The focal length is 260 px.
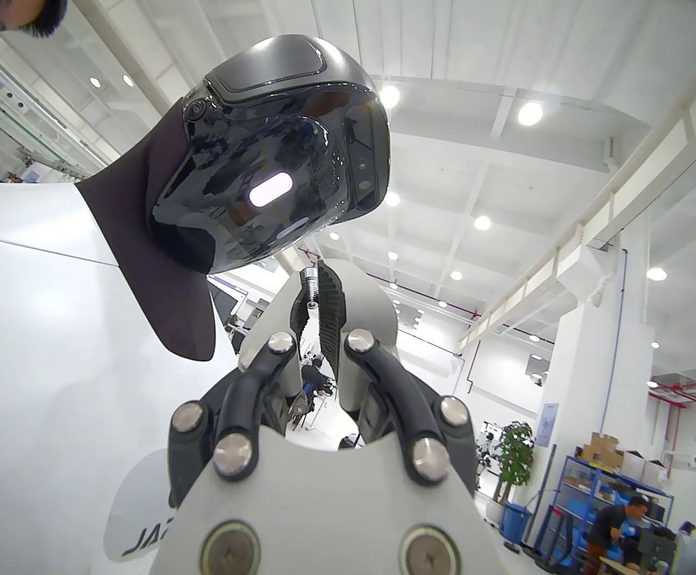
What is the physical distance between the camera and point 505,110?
11.983ft

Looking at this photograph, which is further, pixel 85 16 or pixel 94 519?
pixel 85 16

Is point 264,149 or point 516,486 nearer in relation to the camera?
point 264,149

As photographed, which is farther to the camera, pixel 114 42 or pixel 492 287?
pixel 492 287

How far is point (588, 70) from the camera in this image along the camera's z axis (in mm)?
2668

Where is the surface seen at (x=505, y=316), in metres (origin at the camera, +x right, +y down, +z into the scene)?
(4.432, 0.999, 6.669)

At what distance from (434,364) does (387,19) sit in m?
8.427

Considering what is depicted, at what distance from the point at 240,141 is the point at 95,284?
0.138 m

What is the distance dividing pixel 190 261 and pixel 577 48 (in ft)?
14.487

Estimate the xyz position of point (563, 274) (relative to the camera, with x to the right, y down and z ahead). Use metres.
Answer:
(4.149, -0.068, 4.542)

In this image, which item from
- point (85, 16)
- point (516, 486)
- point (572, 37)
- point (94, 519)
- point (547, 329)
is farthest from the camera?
point (547, 329)

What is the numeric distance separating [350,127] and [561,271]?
6000 millimetres

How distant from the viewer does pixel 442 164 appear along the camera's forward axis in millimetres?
4686

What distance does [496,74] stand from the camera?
10.383 feet

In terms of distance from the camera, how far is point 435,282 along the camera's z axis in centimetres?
777.2

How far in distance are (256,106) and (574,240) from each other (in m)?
6.362

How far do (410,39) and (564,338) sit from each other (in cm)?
552.4

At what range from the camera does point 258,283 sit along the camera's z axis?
826.7 centimetres

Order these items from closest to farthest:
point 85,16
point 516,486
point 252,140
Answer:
point 252,140 < point 85,16 < point 516,486

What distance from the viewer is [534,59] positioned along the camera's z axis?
282.9cm

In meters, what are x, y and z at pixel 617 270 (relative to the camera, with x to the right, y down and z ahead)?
(4.827, -0.140, 4.096)

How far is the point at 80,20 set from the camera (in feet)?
12.201

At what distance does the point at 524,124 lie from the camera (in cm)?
374.6
